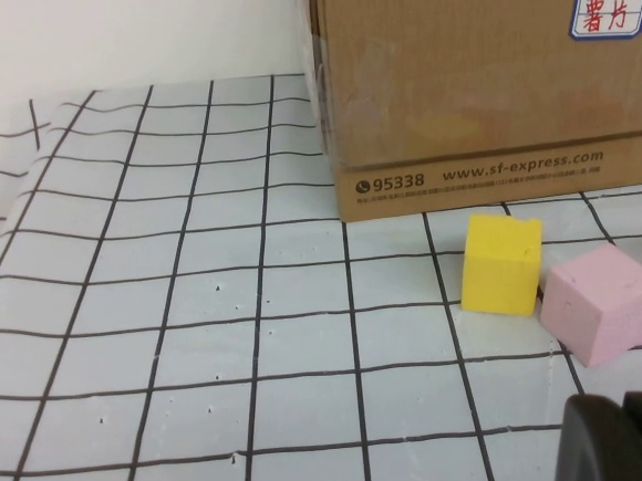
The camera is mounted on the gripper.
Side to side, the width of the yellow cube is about 36 millimeters.
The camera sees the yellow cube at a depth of 319 millimeters.
